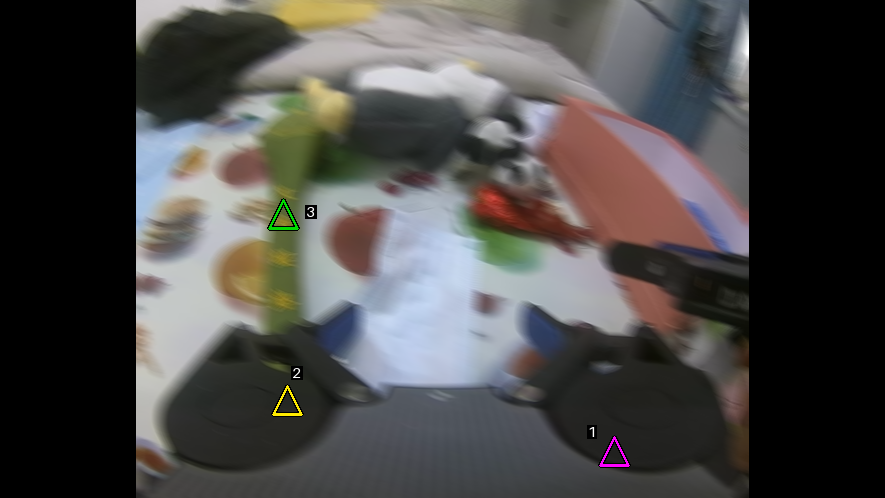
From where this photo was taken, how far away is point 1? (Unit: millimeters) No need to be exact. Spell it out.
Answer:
thirty-six millimetres
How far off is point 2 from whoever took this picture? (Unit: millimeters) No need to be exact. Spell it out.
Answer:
fifty-one millimetres
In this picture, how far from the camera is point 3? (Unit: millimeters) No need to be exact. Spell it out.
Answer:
two hundred twenty-three millimetres
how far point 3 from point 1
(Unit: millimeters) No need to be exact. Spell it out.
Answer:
two hundred sixty-two millimetres
